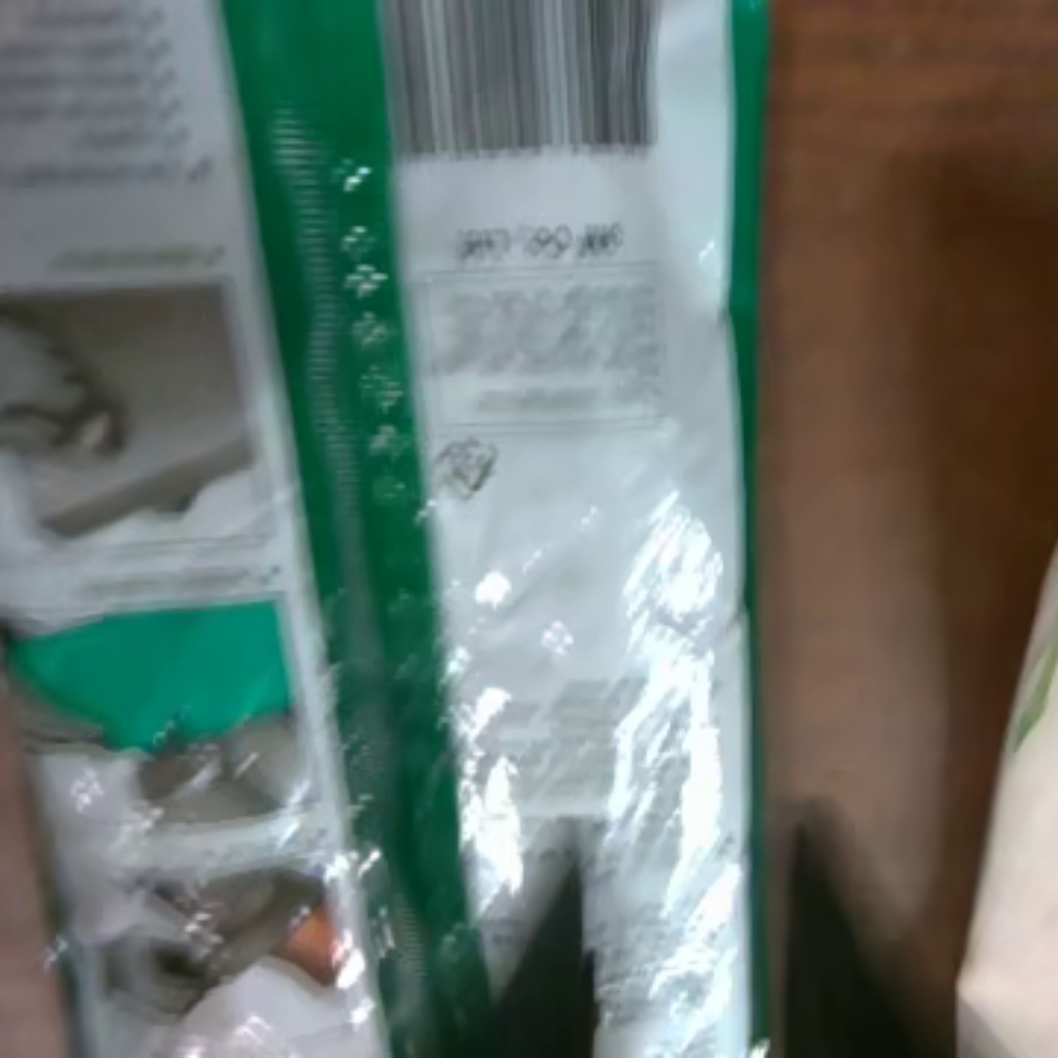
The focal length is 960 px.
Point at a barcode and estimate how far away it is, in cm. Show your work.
Location: (521, 72)
Endpoints: (392, 79), (650, 79)
Span in the image = 650 - 392 = 258 px
True span ≈ 3.6 cm
Distance from the camera = focal length * true span / span in the image = 960 * 3.6 / 258 = 13.4 cm
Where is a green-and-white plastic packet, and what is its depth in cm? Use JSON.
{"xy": [292, 263], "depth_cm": 13.9}
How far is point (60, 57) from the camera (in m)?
0.135
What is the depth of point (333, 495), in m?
0.151
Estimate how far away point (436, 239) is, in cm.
13.9
